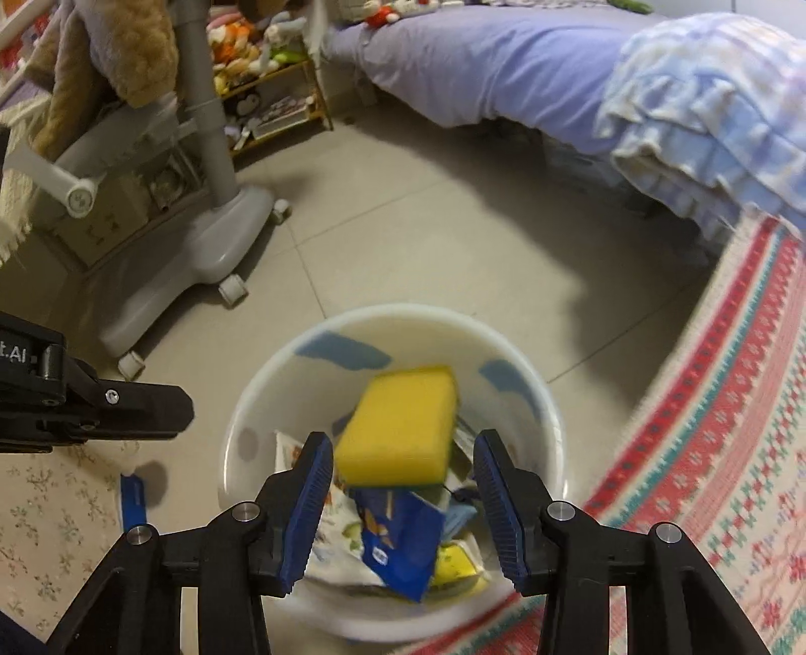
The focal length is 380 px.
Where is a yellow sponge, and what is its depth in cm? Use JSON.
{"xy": [396, 440], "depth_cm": 19.7}
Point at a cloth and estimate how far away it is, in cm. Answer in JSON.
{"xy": [712, 456], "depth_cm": 12.9}
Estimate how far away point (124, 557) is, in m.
0.044
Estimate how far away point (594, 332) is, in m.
0.551
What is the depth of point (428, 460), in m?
0.187
